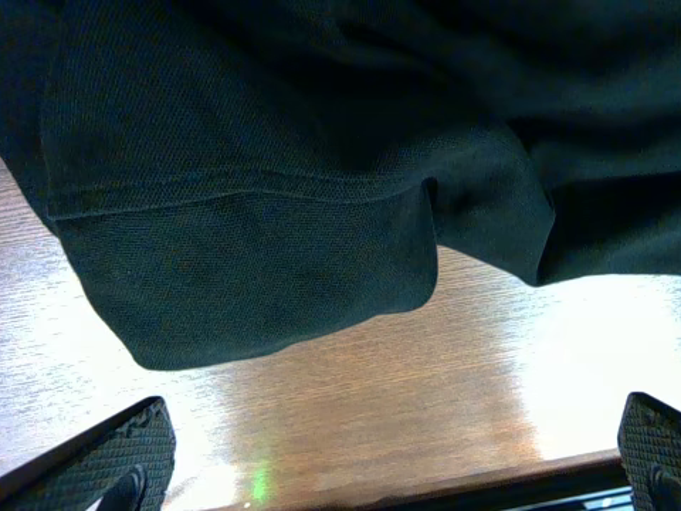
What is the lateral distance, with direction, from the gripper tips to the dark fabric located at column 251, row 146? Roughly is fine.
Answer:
left 4 centimeters
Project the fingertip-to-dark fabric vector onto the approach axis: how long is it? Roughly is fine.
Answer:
7 centimeters
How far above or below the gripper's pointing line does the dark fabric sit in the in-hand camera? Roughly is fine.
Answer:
up 4 centimeters
